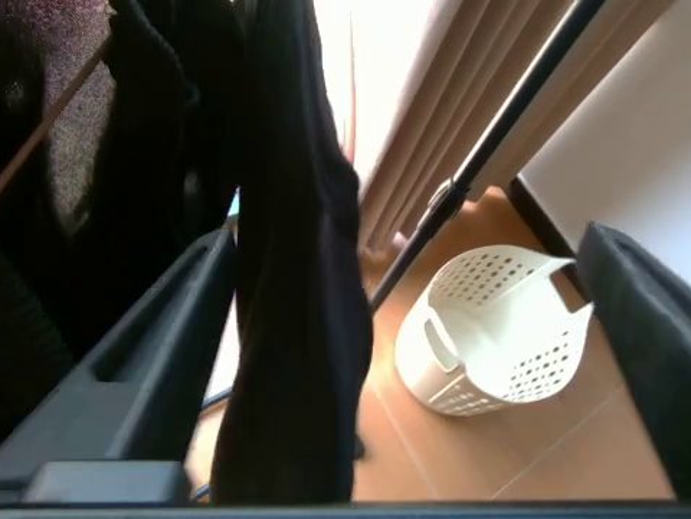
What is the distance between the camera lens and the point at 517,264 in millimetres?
1196

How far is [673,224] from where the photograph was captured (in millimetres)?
1252

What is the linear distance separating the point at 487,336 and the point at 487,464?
354mm

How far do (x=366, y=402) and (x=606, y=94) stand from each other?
44.52 inches

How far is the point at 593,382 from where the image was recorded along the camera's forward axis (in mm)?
1409

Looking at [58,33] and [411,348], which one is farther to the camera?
[411,348]

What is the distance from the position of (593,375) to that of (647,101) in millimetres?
833

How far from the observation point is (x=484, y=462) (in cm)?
121.1

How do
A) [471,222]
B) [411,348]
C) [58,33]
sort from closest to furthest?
[58,33], [411,348], [471,222]

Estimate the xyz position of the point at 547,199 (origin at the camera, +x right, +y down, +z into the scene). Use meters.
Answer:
(0.716, -0.213, 1.603)

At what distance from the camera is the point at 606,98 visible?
52.11 inches

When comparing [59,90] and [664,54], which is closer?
[59,90]

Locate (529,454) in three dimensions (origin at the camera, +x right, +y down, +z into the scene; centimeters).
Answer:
(50.6, 53.9, 124.5)

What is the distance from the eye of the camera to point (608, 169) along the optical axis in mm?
1377

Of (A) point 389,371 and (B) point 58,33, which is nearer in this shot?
(B) point 58,33

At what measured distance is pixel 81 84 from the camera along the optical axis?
0.242 metres

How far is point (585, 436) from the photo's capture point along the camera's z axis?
1.308 meters

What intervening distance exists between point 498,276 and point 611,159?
543mm

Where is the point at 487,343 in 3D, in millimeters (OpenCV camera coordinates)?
(421, 250, 1357)

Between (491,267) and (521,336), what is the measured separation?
0.232 m

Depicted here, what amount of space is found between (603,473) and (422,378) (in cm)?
63.5

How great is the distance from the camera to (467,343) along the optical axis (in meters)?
1.354

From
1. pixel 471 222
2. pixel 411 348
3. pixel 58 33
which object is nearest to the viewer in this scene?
pixel 58 33
